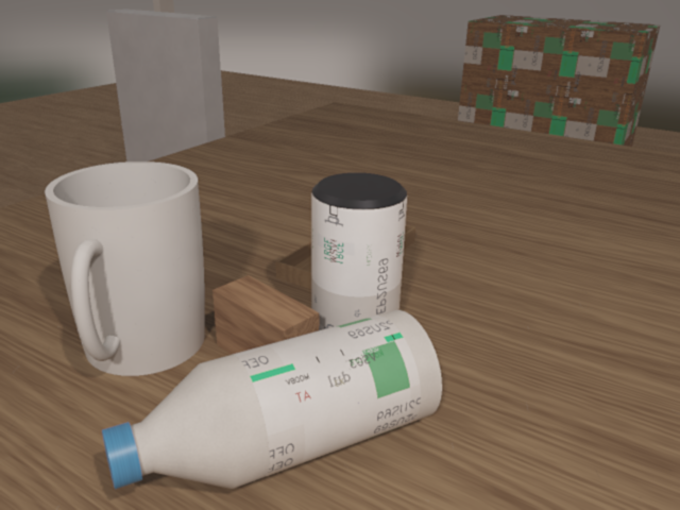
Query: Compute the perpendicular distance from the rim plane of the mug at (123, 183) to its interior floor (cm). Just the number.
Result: 12.1
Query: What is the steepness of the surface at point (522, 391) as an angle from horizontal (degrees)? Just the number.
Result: 0
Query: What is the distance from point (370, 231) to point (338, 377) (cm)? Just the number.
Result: 11.2
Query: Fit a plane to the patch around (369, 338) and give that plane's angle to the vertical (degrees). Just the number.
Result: 78
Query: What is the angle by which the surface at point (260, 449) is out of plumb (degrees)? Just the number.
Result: 8
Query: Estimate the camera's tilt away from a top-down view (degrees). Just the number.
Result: 64
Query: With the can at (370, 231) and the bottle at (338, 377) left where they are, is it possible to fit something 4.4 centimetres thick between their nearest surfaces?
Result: no
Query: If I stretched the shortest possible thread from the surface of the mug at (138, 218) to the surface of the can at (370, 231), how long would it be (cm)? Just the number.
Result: 7.8
